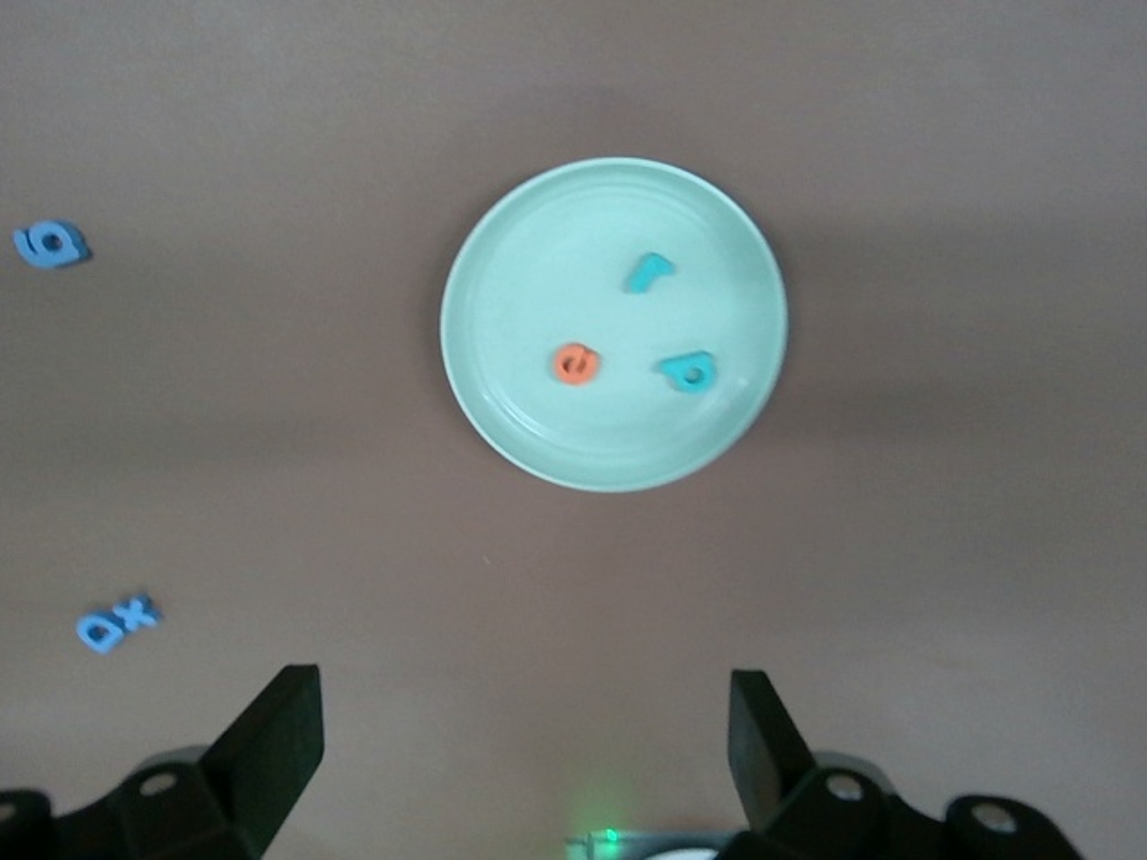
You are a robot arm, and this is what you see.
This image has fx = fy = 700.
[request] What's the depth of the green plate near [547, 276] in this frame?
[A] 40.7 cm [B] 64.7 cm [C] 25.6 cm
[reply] [A]
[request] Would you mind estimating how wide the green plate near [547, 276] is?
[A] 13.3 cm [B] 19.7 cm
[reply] [B]
